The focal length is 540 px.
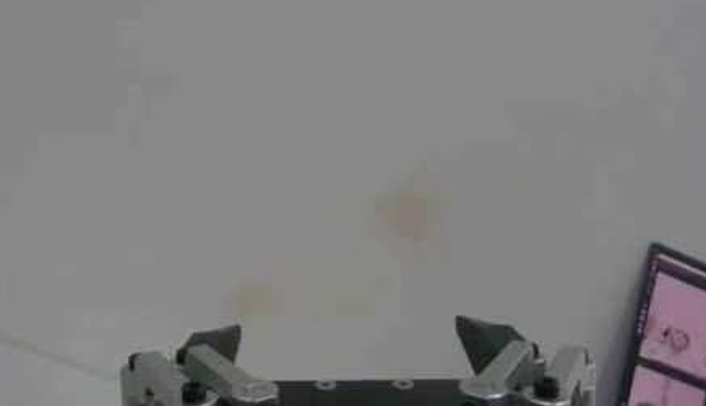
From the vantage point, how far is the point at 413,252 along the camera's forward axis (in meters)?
0.695

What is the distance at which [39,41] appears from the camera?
618mm

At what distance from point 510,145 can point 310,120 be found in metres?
0.266

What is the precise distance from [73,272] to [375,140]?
40.0cm

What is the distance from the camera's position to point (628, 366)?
728 millimetres

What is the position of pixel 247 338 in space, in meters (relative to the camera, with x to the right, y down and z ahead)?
(-0.132, 0.169, 0.660)

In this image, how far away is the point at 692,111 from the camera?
0.768 m

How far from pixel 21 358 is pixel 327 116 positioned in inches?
17.82

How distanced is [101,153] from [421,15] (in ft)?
1.415

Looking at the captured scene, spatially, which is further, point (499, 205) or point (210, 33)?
point (499, 205)

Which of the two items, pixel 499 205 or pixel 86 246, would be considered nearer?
pixel 86 246

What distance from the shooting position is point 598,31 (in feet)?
2.409

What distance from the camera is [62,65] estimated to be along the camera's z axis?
62.2cm

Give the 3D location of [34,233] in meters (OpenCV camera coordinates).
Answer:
(-0.377, 0.035, 0.611)

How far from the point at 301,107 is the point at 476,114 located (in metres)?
0.229

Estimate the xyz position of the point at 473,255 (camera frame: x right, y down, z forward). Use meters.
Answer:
(0.157, 0.069, 0.712)

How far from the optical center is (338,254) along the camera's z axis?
67.7cm

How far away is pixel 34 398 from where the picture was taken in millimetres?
516

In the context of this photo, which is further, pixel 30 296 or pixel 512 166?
pixel 512 166

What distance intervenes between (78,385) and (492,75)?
2.051ft

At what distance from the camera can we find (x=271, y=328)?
665 millimetres
